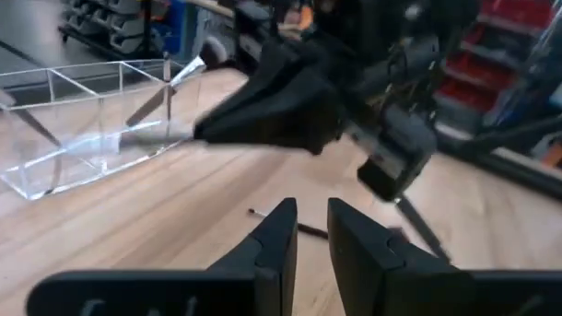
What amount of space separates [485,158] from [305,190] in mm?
368

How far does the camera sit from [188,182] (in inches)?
11.63

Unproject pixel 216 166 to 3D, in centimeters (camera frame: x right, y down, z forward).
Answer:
(-7.1, 0.9, 33.1)

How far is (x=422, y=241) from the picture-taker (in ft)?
0.992

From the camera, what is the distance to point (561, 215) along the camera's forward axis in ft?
1.418

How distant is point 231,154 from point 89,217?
0.163 m

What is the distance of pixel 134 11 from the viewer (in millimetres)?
2510

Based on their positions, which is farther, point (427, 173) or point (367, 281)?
point (427, 173)

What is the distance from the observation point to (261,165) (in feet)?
1.160

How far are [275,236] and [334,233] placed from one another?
0.080 feet

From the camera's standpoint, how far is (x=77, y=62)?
2558 millimetres

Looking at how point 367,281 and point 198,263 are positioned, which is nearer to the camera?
point 367,281

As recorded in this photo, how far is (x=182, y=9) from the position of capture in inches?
110.30

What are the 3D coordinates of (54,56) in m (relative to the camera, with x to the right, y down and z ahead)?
(-1.902, -0.852, 2.527)

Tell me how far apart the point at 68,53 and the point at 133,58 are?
543mm

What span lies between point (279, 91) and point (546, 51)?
398.8 cm

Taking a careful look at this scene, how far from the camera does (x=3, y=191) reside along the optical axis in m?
0.235

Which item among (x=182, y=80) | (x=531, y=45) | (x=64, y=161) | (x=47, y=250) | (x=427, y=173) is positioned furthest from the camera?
(x=531, y=45)

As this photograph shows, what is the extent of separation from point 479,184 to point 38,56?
3.152 m

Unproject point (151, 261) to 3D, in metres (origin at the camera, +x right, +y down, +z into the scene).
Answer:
(-0.093, 0.074, 0.214)

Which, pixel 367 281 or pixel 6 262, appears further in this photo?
pixel 6 262

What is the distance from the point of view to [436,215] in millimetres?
351

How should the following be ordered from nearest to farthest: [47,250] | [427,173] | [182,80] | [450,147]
[47,250] < [182,80] < [427,173] < [450,147]
